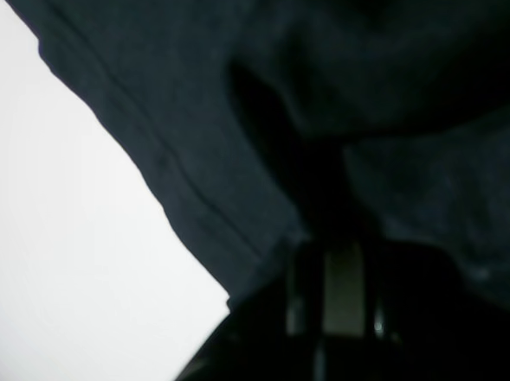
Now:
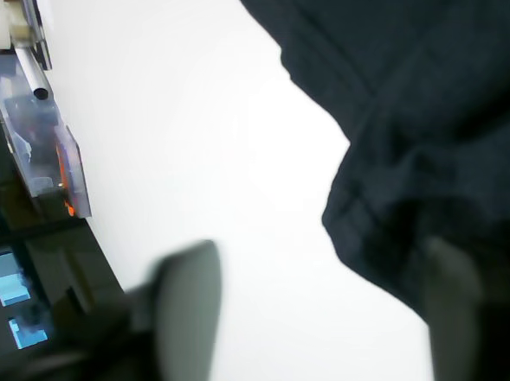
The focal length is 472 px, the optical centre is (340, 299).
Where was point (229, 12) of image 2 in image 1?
[5, 30]
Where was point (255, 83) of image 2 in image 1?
[33, 95]
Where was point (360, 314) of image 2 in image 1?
[144, 309]
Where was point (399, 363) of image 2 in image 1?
[178, 351]
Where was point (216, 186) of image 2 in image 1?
[23, 201]
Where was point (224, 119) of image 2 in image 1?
[17, 133]
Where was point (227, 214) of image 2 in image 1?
[35, 230]
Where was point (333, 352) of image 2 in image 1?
[135, 354]
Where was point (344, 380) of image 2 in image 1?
out of view
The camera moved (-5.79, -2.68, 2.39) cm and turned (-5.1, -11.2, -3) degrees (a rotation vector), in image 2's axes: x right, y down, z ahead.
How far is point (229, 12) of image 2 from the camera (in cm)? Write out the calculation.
Match in image 1: (5, 30)
Lens distortion: too large to triangulate
Estimated depth: about 21.1 cm
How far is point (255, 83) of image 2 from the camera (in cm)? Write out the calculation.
Match in image 1: (33, 95)
Lens distortion: small
Corrected for the turn = (33, 95) rotated by (5.1, 11.2, 3) degrees = (152, 53)
Disparity in x = 152 - 255 = -103 px
Pixels from centre = 152 - 340 = -188 px
Depth = (focal length * move right - pixels from centre * move ahead) / disparity = (472 * (-5.79) - (-188) * 2.39) / (-103) = (-2732.88 - (-449.32)) / (-103) = -2283.56 / (-103) = 22.2 cm
